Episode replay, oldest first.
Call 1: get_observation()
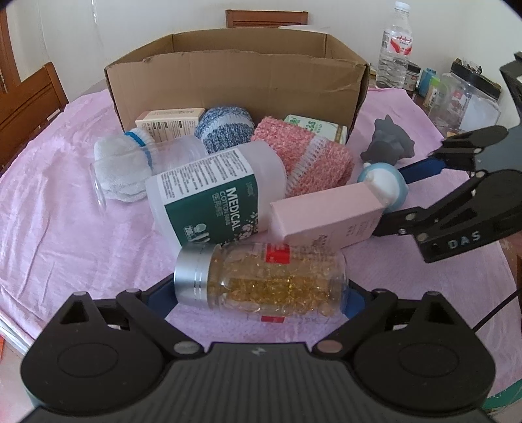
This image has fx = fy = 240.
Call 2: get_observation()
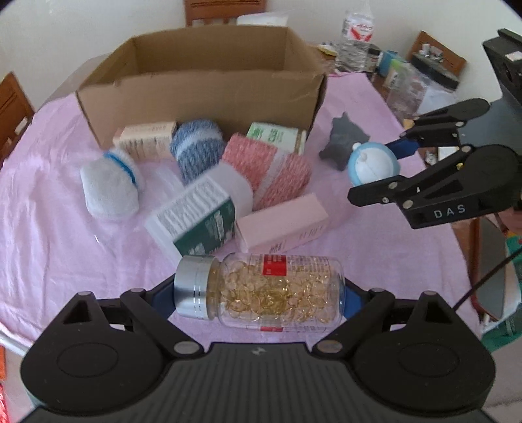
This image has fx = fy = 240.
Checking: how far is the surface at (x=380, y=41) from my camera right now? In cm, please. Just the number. 96.5
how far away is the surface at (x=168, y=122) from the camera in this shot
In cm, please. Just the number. 26.0
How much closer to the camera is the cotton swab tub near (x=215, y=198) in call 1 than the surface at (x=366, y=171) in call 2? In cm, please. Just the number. 4.2
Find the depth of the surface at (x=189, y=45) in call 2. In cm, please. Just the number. 34.6
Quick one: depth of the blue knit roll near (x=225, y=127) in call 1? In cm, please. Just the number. 21.6
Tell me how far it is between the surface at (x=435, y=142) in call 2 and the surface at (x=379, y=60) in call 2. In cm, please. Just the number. 48.4
